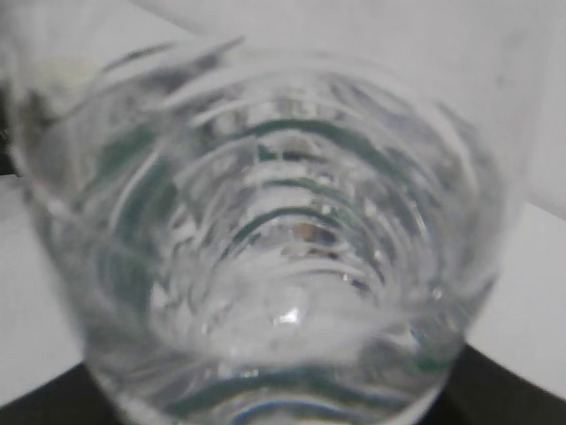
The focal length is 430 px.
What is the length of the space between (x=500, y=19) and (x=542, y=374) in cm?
30.8

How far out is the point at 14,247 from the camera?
0.370 m

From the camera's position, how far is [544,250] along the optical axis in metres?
0.430

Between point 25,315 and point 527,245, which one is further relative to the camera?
point 527,245

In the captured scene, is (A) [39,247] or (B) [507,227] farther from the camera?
(B) [507,227]

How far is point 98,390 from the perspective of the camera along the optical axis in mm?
67

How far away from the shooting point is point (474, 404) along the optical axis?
0.062m

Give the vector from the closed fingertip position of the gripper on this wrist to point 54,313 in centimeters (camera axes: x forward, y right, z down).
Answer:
(20.9, -17.3, 6.3)

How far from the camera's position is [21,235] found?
38.0 centimetres

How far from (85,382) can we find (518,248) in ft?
1.453

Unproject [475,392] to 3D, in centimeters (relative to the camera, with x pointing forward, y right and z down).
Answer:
(6.6, 2.9, 3.0)

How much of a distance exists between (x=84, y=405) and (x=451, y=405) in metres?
0.052

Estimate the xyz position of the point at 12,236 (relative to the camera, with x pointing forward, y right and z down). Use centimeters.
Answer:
(37.9, -23.6, 3.5)

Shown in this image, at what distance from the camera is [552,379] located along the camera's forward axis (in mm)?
331

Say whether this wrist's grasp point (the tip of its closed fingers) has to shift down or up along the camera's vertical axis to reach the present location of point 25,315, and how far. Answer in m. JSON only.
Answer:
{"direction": "down", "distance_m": 0.063}

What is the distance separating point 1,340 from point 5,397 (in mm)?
45

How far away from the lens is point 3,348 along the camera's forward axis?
12.10 inches

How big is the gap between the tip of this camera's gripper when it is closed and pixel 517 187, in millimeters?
442

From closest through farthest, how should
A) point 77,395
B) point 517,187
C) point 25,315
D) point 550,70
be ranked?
point 77,395
point 25,315
point 550,70
point 517,187

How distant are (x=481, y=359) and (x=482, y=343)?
310mm

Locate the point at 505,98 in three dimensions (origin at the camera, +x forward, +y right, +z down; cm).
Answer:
(43.7, 22.0, -9.8)

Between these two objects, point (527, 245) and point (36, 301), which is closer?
point (36, 301)

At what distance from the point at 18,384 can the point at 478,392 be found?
0.320 meters

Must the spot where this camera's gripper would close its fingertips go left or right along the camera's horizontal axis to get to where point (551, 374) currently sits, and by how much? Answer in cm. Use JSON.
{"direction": "right", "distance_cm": 20.5}

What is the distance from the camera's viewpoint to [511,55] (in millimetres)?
414

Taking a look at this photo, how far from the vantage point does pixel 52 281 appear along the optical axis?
34.8 cm

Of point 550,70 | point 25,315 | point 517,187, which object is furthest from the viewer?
point 517,187
